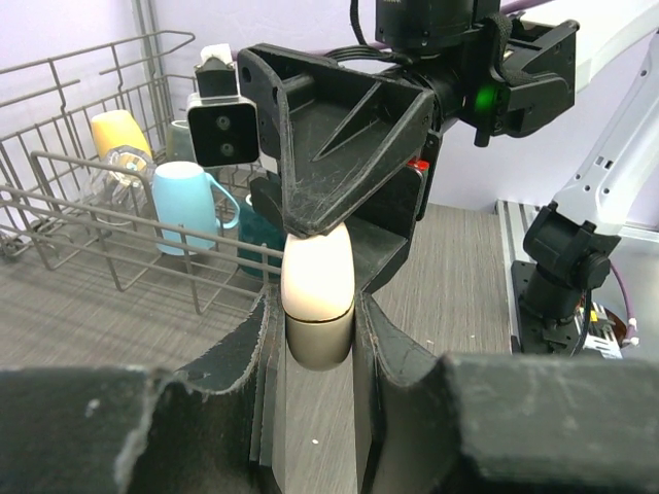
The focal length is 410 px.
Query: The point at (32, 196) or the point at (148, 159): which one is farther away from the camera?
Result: The point at (148, 159).
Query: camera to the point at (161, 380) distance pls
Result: 1.5 inches.
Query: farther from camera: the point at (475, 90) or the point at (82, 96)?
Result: The point at (82, 96).
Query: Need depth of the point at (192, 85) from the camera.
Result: 32.3 inches.
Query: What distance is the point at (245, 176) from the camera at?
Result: 31.1 inches.
